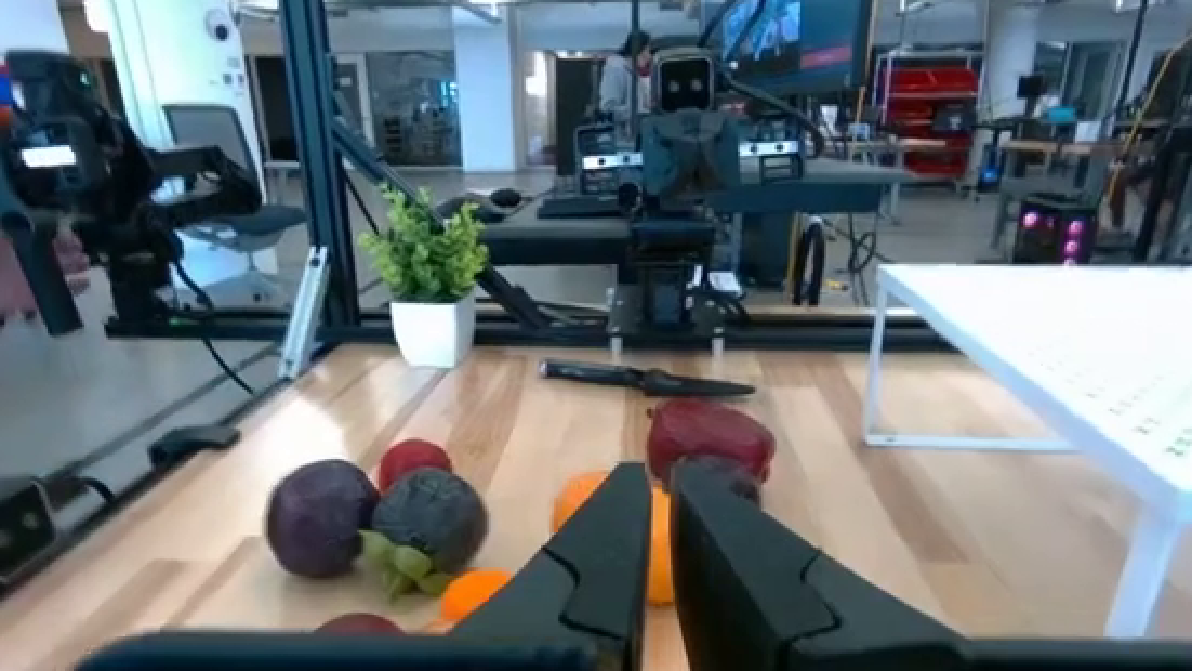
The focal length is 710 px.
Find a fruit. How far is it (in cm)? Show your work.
Position in the image: (321, 507)
Endpoints: (298, 575), (336, 460)
Size in the image = sqrt((336 - 298)^2 + (575 - 460)^2) = 121 px
Physical size: about 6.4 cm
Distance from the camera = focal length * physical size / size in the image = 710 * 6.4 / 121 = 37.6 cm
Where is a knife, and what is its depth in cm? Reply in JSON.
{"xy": [663, 386], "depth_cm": 62.6}
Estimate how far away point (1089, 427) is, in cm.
25.1
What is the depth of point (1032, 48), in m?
4.252
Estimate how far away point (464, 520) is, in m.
0.369
